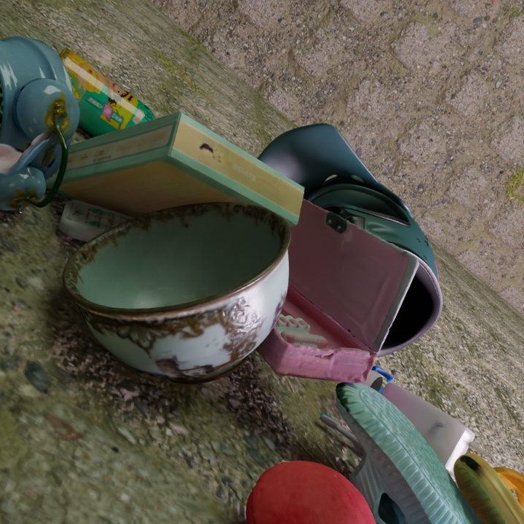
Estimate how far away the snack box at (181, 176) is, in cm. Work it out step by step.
Opposite edges: (64, 176), (303, 192)
True size ≈ 21.1 cm
Apparent size = √((303 − 64)² + (192 − 176)²) = 240 px
Focal length ≈ 670 px
Distance from the camera = focal length × true size / apparent size = 670 × 21.1 / 240 = 58.9 cm
